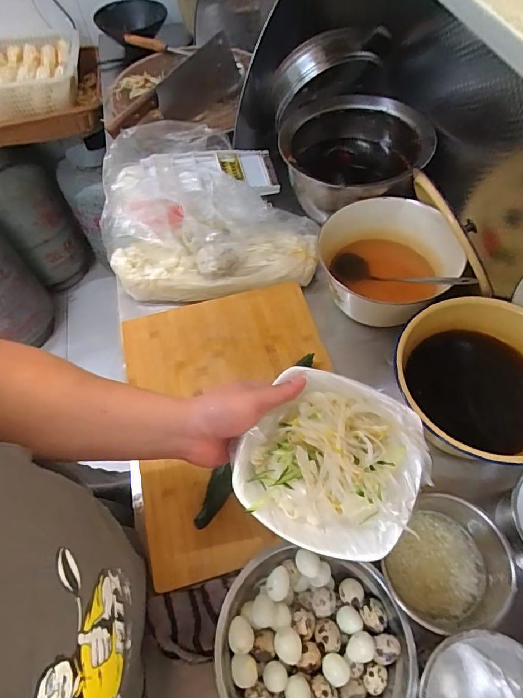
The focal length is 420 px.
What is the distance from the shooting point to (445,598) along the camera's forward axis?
467 millimetres

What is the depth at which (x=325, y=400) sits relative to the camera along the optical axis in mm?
419

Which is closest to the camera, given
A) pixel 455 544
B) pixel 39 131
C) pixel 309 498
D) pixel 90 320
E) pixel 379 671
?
pixel 309 498

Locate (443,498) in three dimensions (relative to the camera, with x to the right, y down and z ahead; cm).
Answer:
(20.8, 16.9, 48.2)

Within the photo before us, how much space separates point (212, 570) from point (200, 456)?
181 millimetres

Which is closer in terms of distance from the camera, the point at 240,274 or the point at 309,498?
the point at 309,498

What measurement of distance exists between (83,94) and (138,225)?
74.9 cm

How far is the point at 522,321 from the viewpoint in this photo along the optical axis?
0.54 m

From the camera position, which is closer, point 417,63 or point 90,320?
point 417,63

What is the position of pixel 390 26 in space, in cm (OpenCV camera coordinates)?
(21.5, -53.7, 70.6)

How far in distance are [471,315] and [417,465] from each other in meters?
0.28

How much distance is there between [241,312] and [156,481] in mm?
287

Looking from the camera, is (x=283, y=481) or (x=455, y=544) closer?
(x=283, y=481)

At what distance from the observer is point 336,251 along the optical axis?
74.1 cm

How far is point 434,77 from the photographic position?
80.8 centimetres

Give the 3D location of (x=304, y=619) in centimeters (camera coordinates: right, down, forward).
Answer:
(4.4, 27.9, 43.7)

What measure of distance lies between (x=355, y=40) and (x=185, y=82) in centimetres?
36.4

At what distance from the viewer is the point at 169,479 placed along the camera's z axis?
55.6cm

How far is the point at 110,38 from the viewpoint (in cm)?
109.3

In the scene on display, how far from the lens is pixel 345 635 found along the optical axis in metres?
0.44

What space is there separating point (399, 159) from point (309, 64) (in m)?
0.22

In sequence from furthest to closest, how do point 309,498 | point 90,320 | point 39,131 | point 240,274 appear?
point 90,320
point 39,131
point 240,274
point 309,498

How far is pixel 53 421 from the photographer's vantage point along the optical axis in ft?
1.18
